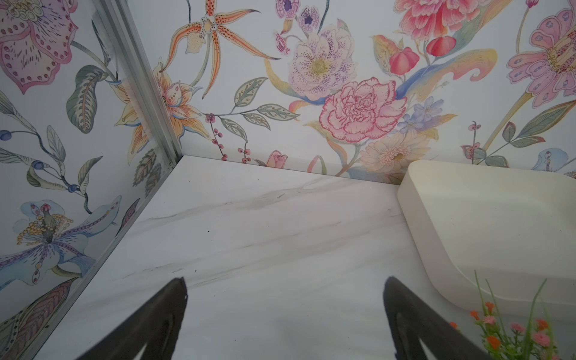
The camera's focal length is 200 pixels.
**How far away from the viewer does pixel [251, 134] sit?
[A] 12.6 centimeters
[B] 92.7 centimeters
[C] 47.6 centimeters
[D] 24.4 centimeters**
C

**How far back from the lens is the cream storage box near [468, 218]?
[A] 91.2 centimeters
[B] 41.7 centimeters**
B

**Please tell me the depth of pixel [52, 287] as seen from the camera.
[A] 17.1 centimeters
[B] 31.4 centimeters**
B

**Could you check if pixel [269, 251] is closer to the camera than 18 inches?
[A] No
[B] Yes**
B

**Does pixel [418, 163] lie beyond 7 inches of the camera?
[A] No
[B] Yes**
B

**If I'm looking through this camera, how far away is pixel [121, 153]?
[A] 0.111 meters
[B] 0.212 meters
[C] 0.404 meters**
C

